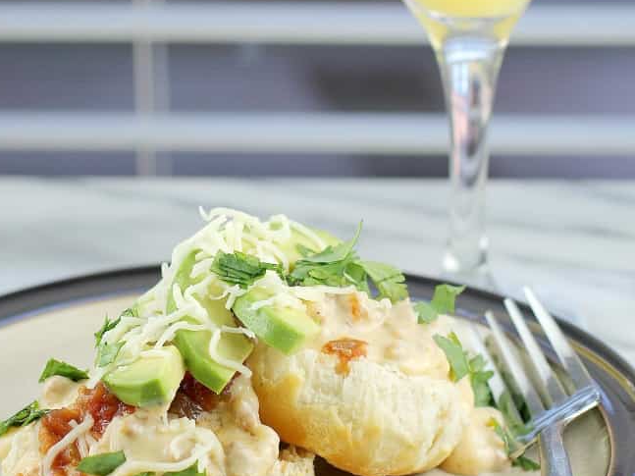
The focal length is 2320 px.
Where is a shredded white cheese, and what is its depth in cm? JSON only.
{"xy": [209, 287], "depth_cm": 59.4}
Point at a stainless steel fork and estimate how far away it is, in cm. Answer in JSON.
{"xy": [556, 468], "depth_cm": 57.2}
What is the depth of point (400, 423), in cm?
59.4
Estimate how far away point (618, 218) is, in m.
0.862
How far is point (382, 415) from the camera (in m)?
0.592
